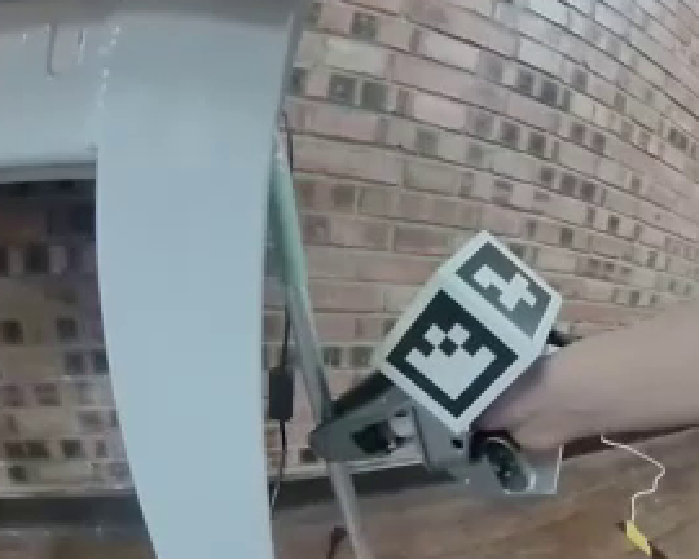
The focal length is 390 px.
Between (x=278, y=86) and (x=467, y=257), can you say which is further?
(x=467, y=257)

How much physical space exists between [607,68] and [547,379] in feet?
3.158

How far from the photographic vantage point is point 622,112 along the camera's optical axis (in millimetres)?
817

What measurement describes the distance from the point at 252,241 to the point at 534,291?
148mm

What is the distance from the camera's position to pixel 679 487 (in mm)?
826

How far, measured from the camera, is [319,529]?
0.763m

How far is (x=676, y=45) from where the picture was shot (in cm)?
80.8

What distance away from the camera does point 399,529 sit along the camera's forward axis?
762mm

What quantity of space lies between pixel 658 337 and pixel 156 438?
0.229 metres

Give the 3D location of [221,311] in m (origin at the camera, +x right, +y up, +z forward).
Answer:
(-0.041, -0.009, 0.128)

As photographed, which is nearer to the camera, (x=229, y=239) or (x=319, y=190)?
(x=229, y=239)

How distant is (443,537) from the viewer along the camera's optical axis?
2.406 feet

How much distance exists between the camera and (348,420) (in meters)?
0.256

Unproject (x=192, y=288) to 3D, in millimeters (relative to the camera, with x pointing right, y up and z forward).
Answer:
(-49, -2, 125)

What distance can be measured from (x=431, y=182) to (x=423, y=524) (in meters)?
0.757

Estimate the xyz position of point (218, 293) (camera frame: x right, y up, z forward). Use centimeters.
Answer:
(-4.1, -0.4, 12.7)

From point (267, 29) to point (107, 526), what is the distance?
998mm

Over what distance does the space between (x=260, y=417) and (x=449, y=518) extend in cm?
87.1

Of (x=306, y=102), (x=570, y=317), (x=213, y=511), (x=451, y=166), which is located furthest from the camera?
(x=570, y=317)

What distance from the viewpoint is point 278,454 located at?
80.1 cm

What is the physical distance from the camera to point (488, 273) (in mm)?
192

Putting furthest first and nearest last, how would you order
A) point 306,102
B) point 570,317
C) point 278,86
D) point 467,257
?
1. point 570,317
2. point 306,102
3. point 467,257
4. point 278,86

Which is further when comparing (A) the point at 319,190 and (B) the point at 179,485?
(A) the point at 319,190
